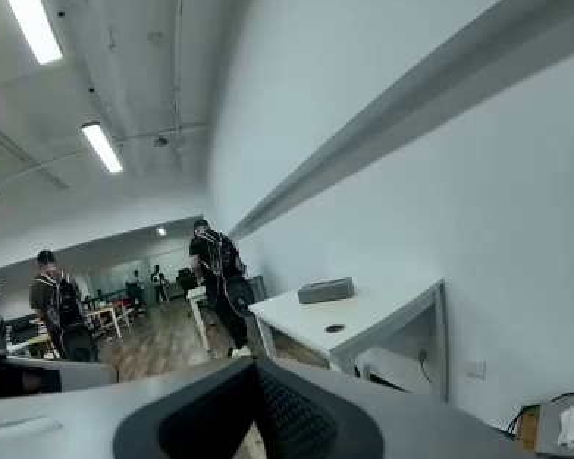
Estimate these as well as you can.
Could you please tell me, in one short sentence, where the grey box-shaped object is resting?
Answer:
It is on top of a white table near the wall.
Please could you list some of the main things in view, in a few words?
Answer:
People with backpacks, white tables, chairs, ceiling lights, wall socket, black gripper
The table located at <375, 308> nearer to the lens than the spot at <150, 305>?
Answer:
yep
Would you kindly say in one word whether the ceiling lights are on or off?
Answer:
On
